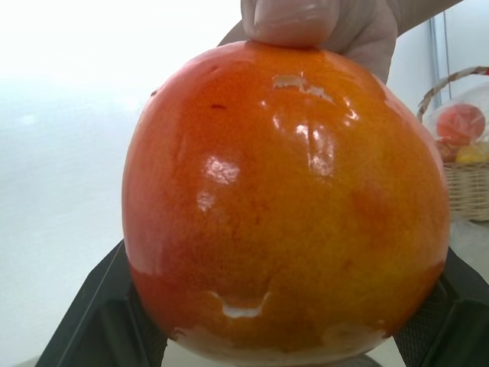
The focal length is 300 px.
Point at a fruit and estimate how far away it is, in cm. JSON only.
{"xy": [283, 207], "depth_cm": 5.2}
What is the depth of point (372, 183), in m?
0.054
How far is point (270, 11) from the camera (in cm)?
6.2
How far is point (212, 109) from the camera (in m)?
0.055
